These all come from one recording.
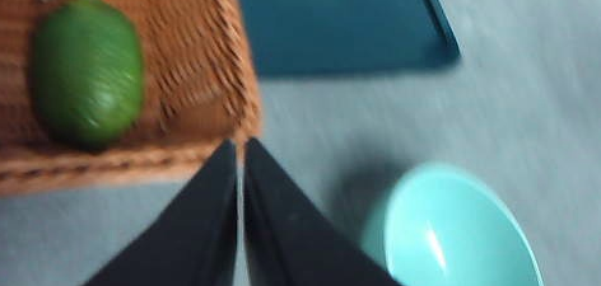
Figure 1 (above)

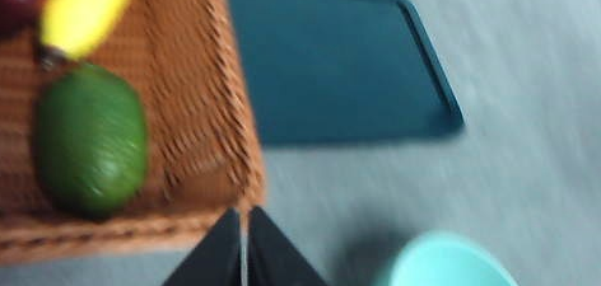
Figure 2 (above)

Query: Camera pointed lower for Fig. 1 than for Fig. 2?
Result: yes
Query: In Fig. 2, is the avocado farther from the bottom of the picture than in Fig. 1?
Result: no
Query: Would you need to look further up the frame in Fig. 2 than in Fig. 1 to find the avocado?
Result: no
